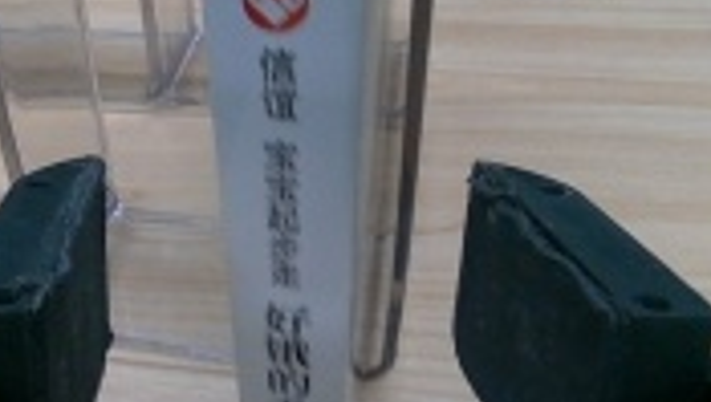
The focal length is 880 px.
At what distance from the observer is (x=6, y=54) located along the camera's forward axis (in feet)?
0.529

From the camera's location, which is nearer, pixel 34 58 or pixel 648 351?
pixel 648 351

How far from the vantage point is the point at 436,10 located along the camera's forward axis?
33.0 centimetres

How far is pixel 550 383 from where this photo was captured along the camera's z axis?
89mm

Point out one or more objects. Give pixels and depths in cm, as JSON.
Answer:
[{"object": "book", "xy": [298, 184], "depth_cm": 10.5}]

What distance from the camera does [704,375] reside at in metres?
0.080

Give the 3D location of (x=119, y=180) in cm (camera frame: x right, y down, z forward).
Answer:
(-7.1, -0.6, 25.6)

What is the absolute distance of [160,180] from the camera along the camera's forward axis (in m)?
0.256

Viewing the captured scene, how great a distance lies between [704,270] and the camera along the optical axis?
234 mm

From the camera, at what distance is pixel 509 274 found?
0.313 feet

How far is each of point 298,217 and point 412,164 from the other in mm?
63

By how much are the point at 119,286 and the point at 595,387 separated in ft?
0.534

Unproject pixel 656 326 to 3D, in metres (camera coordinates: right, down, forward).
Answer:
(0.024, 0.010, 0.078)

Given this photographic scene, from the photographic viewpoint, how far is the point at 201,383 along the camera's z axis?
0.661 feet

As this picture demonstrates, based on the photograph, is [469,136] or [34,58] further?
[469,136]

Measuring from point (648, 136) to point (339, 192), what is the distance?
0.626 ft

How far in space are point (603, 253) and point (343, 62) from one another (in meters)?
0.032
